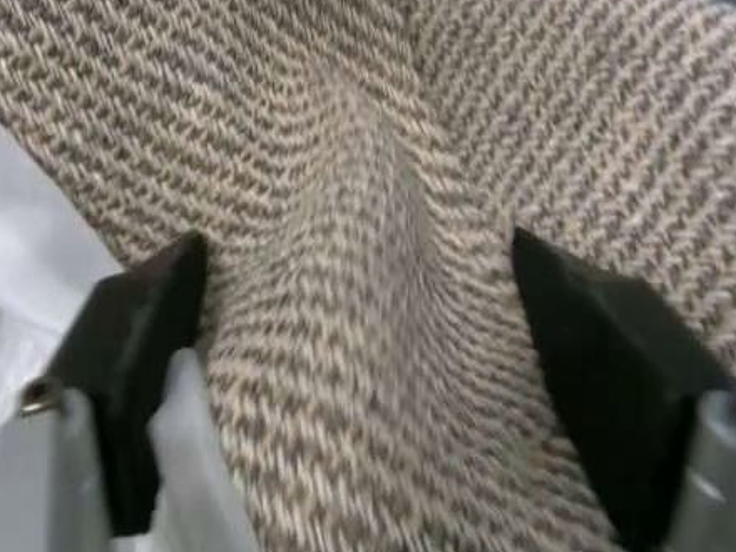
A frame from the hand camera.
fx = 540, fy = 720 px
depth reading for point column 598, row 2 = 150 mm
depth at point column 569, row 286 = 116 mm
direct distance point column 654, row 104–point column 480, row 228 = 46 mm
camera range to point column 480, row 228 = 151 mm
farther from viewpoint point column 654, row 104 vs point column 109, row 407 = point column 654, row 104
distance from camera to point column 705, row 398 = 90 mm
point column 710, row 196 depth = 129 mm
